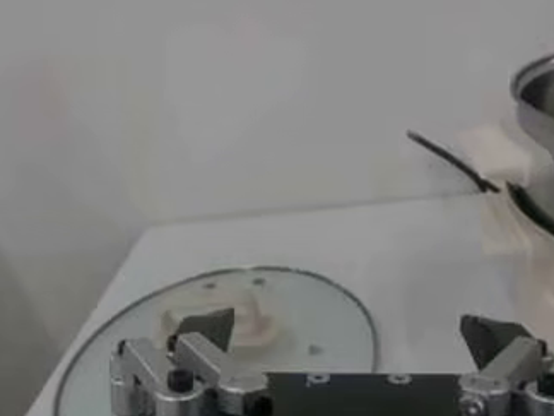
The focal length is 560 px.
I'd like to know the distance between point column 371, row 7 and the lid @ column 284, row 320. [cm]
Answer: 35.3 centimeters
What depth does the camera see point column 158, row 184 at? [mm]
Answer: Approximately 742 millimeters.
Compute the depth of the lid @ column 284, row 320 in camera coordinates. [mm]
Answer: The camera is 532 millimeters from the lid @ column 284, row 320.
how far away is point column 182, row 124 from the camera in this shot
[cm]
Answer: Roughly 70.2 centimeters.
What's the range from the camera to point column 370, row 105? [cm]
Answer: About 66.7 centimeters.
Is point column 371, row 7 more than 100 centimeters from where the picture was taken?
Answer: No.
